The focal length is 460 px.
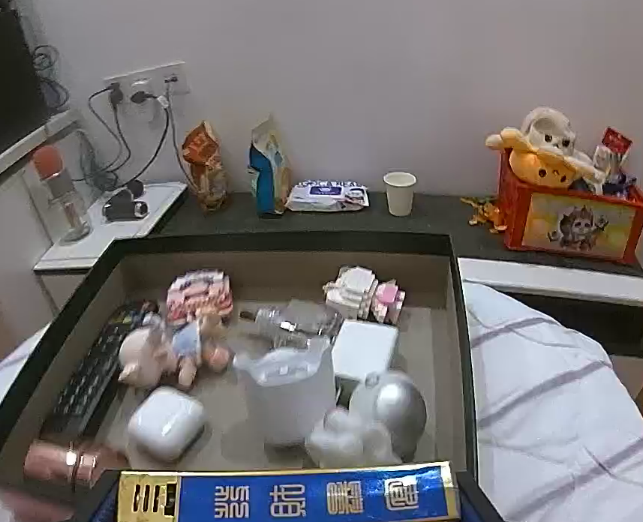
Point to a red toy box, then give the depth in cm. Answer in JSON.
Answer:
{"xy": [575, 223], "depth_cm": 88.6}

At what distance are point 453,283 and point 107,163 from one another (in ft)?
4.038

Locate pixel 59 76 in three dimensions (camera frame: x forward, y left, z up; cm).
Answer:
(112.1, 72.9, 57.8)

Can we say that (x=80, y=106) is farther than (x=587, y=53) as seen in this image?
Yes

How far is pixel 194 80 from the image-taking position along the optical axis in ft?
3.623

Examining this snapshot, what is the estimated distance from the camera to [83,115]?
1.177 metres

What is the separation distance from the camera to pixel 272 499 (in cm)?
9.0

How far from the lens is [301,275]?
14.36 inches

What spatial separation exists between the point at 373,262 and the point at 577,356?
17.0cm

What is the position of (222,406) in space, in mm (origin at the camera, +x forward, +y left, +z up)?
(284, 64, -94)

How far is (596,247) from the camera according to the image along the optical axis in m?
0.903

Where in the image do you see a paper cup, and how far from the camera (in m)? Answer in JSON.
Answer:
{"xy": [400, 193], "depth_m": 1.054}

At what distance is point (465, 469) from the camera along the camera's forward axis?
0.197 meters

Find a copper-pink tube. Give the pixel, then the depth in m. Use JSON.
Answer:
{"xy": [64, 463], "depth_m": 0.203}

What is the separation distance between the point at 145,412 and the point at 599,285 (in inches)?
35.77

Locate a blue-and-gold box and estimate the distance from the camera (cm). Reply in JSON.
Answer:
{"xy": [293, 504], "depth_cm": 8.9}

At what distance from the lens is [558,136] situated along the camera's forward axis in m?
0.810

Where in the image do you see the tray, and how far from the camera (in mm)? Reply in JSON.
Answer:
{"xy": [458, 333], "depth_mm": 266}

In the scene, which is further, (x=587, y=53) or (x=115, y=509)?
(x=587, y=53)

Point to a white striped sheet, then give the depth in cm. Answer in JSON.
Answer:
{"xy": [556, 414], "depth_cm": 25.8}

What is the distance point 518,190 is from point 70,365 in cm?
85.5

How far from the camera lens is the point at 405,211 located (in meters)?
1.081

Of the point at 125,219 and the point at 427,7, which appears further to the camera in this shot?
the point at 125,219
